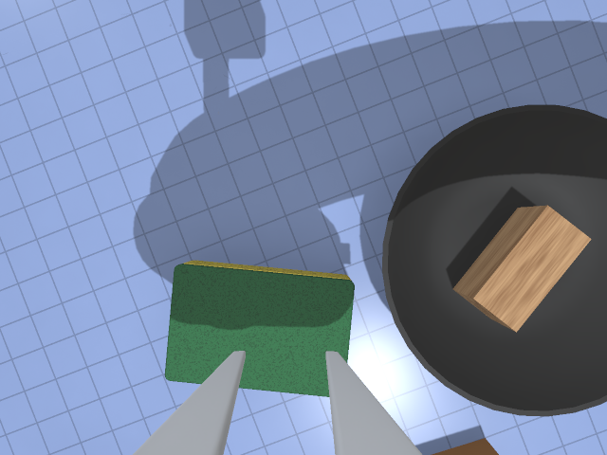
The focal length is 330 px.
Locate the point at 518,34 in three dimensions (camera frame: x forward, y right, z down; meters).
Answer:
(0.205, 0.134, -0.120)

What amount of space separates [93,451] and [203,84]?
9.72 inches

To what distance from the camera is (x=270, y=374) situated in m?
0.184

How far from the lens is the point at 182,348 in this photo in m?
0.185

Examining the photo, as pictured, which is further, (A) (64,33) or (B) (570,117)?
(A) (64,33)

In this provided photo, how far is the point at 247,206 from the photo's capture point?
209 mm

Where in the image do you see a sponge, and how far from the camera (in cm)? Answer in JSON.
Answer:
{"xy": [258, 324], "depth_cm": 18.4}

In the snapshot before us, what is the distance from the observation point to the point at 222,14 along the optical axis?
0.681 feet

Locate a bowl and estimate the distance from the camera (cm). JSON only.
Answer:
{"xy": [464, 224], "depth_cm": 20.3}

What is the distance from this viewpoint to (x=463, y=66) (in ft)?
0.674

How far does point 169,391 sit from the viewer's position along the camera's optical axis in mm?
211

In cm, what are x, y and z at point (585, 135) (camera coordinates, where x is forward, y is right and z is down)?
(17.9, 15.4, -5.0)

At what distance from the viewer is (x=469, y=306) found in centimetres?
20.3

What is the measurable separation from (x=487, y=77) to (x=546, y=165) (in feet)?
0.214

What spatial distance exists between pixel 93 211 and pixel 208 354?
11.8 cm

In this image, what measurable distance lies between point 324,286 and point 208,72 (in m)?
0.152

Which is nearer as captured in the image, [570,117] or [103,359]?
[570,117]

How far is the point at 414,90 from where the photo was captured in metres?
0.206

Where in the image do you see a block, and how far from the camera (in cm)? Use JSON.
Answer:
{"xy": [522, 264], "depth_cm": 17.7}
